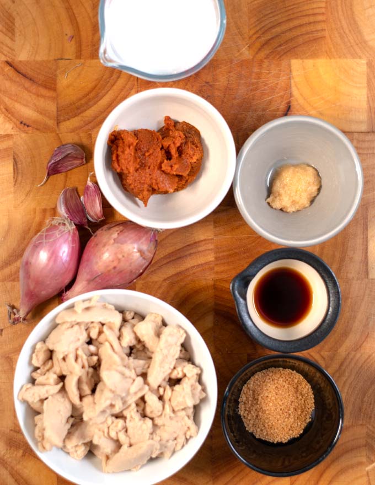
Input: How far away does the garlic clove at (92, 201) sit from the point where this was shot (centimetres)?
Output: Roughly 52.4 centimetres
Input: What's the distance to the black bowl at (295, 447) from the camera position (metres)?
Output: Roughly 0.523 metres
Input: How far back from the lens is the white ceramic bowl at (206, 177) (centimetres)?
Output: Roughly 51.6 centimetres
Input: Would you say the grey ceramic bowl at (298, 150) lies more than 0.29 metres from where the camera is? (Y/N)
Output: Y
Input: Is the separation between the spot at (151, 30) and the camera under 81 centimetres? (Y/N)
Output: Y
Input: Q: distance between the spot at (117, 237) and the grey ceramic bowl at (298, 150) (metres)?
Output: Roughly 0.144 metres
